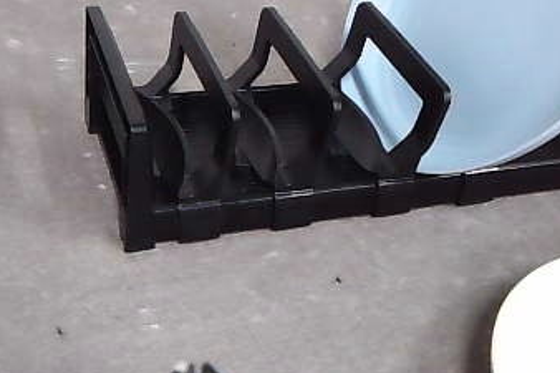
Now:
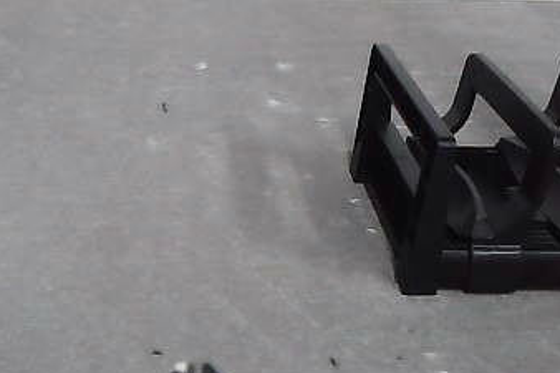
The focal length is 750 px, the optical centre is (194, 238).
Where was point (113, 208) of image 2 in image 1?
out of view
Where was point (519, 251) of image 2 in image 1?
[219, 203]
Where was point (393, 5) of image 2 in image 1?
out of view
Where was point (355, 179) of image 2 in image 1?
[89, 130]
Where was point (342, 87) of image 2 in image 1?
[82, 17]
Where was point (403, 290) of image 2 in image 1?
[126, 248]
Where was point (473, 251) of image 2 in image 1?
[179, 209]
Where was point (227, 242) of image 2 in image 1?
out of view
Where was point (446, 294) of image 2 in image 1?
[163, 246]
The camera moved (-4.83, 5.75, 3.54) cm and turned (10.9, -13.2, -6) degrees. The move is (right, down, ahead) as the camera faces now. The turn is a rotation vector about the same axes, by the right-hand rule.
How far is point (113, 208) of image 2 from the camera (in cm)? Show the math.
Match in image 1: out of view, so can't triangulate
Depth ≈ 40.8 cm
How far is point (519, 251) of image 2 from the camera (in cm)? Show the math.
Match in image 1: (219, 203)
Lens distortion: small
Without the rotation = (219, 203) rotated by (-10.9, 13.2, 6) degrees = (394, 361)
Shift in x = 394 − 519 = -125 px
Pixels from centre = 394 − 194 = 200 px
Depth = (focal length × move right − pixels from centre × move ahead) / shift = (750 × (-4.83) − 200 × 3.54) / (-125) = (-3622.5 − 708) / (-125) = -4330.5 / (-125) = 34.6 cm
